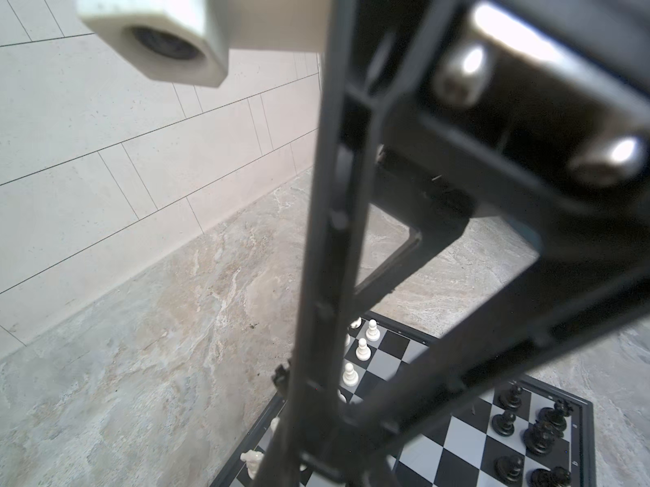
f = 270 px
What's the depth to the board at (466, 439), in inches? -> about 8.8 inches
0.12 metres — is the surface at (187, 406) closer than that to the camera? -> no
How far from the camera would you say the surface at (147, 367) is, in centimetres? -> about 34.2 centimetres
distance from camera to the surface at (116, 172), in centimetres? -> about 46.6 centimetres
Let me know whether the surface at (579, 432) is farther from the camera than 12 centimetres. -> yes
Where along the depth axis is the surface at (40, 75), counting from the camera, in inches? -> about 14.7 inches
